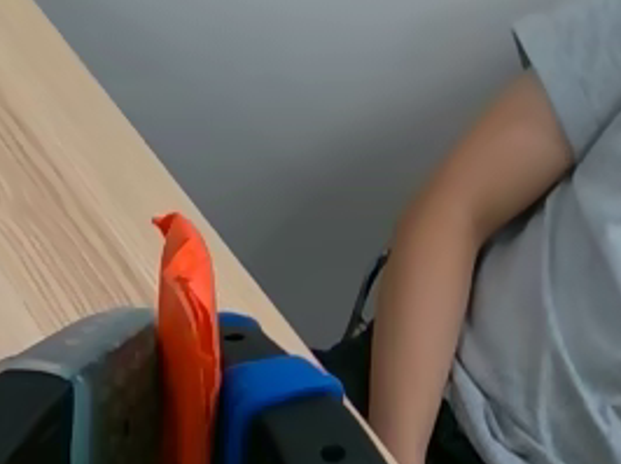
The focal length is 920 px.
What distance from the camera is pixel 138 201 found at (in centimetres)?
59.5

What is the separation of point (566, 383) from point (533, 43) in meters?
0.293

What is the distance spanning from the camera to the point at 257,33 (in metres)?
0.957

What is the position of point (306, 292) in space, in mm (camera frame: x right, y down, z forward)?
(-5, 81, 1207)

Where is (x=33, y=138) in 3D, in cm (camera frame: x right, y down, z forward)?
(-17.9, -6.0, 59.2)

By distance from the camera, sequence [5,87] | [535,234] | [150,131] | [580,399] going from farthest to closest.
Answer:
1. [150,131]
2. [535,234]
3. [580,399]
4. [5,87]

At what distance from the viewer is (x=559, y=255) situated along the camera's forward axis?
77.9 cm

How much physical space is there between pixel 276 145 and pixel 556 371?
0.444 metres

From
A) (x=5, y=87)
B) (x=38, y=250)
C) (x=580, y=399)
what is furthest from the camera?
(x=580, y=399)

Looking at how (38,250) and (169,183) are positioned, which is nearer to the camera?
(38,250)

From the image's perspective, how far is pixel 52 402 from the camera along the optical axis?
9.4 cm

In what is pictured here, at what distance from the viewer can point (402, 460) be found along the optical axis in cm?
72.3

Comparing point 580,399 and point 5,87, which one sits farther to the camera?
point 580,399

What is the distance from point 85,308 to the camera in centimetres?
51.6

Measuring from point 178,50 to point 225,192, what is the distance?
0.638 feet

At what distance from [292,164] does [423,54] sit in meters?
0.199

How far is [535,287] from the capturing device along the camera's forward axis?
78.0cm

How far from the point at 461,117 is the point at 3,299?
0.635 meters

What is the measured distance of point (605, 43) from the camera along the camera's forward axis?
0.788m

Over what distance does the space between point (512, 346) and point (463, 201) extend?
0.138 meters

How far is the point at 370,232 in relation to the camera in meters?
1.130

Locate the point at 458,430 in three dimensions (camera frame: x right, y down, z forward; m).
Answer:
(0.124, 0.167, 0.765)

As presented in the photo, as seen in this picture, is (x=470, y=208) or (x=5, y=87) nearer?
(x=5, y=87)
